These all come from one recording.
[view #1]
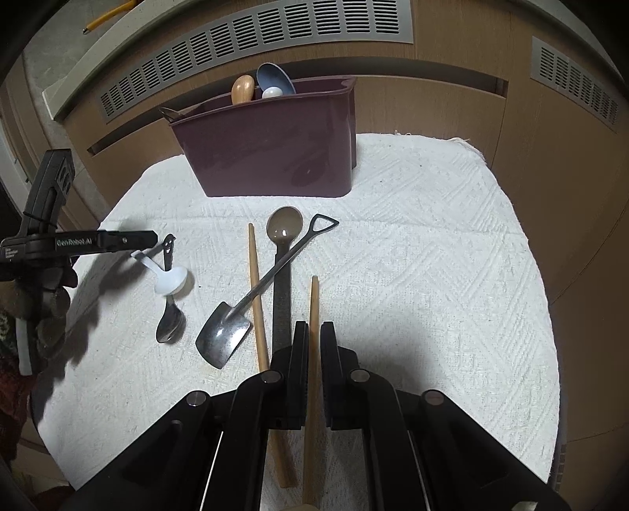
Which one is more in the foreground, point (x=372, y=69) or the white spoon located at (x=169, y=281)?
The nearer to the camera, of point (x=372, y=69) and the white spoon located at (x=169, y=281), is the white spoon located at (x=169, y=281).
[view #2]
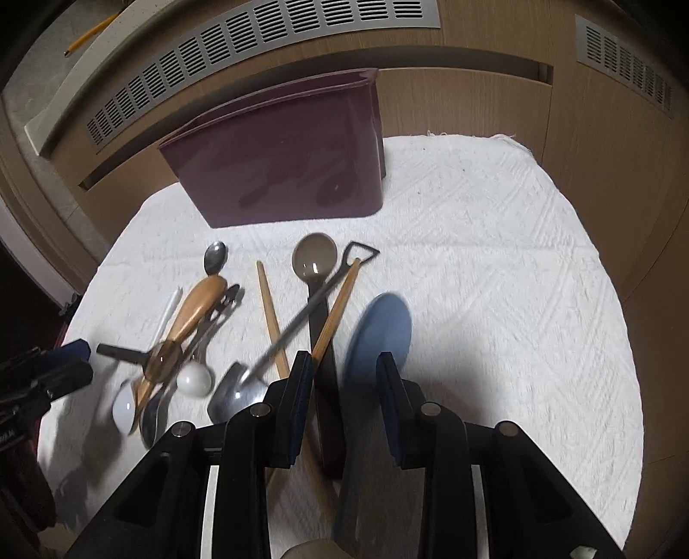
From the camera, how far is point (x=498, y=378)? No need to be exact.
Looking through the camera, point (x=498, y=378) is about 113 mm away.
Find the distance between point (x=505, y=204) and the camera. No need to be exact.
Relative to the camera, point (x=505, y=204) sits at a depth of 182 mm.
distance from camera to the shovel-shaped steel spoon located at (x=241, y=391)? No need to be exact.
The estimated depth of the shovel-shaped steel spoon located at (x=241, y=391) from the camera is 129 mm.
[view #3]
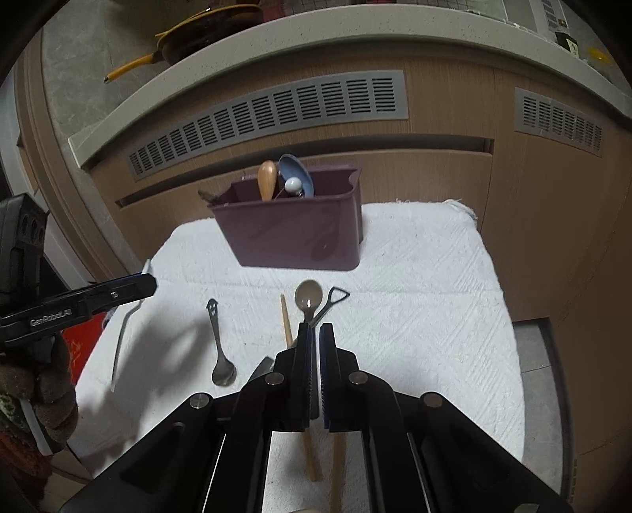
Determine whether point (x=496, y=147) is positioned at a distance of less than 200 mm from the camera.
No.
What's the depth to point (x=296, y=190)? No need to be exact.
Judging by eye, point (x=296, y=190) is 291 mm from the camera.
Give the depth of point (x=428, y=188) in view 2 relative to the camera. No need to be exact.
Seen from the camera, point (x=428, y=188) in view 2 lies at a depth of 211 mm.
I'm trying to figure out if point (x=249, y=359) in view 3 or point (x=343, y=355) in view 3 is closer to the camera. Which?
For point (x=249, y=359) in view 3 versus point (x=343, y=355) in view 3, closer to the camera is point (x=343, y=355) in view 3.
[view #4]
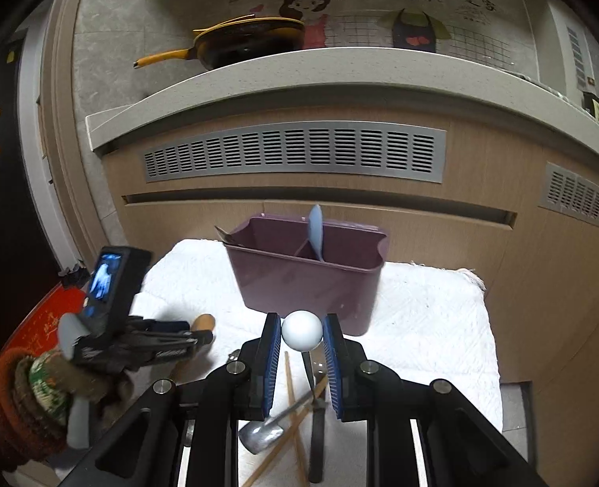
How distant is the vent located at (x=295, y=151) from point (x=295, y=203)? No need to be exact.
The distance from point (x=295, y=203) to the vent located at (x=295, y=151) is 89 mm.
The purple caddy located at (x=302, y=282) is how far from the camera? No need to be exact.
The purple caddy located at (x=302, y=282) lies at roughly 262 mm from the camera.
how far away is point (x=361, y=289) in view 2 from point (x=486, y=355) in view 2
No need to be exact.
The real-world distance between point (x=486, y=355) in view 2 and point (x=361, y=289) in view 2 is approximately 83 mm.
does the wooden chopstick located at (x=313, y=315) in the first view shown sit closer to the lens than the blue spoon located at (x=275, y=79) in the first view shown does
Yes.
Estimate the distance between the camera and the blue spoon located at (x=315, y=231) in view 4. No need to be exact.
The blue spoon located at (x=315, y=231) in view 4 has a depth from the camera of 280 mm.
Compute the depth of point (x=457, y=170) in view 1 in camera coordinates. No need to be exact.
Point (x=457, y=170) in view 1 has a depth from the camera of 234 mm.
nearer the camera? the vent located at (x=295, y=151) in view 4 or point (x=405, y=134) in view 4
Comparing the vent located at (x=295, y=151) in view 4 and point (x=405, y=134) in view 4, the smaller distance from the camera belongs to point (x=405, y=134) in view 4.
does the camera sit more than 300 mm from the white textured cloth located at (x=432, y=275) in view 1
No.
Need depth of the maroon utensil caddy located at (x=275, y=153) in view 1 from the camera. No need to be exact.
The maroon utensil caddy located at (x=275, y=153) in view 1 is at a depth of 202 mm.
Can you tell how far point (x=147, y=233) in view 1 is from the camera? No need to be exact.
Point (x=147, y=233) in view 1 lies at roughly 202 mm from the camera.
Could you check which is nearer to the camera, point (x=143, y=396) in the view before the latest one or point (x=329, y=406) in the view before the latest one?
Of point (x=143, y=396) in the view before the latest one and point (x=329, y=406) in the view before the latest one, the lower depth value goes to point (x=329, y=406) in the view before the latest one.
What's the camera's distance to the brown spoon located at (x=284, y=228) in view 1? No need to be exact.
The camera is separated from the brown spoon located at (x=284, y=228) in view 1 by 210 mm.
